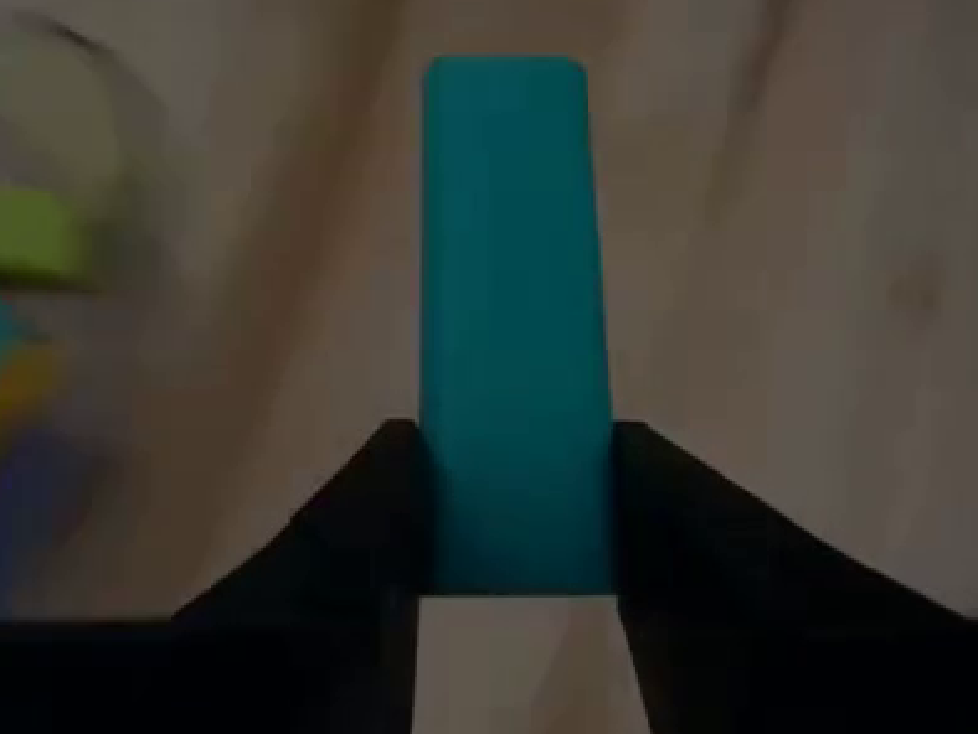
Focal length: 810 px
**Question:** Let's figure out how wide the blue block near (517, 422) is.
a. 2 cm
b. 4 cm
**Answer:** a

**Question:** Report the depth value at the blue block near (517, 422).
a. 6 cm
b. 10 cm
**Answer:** b

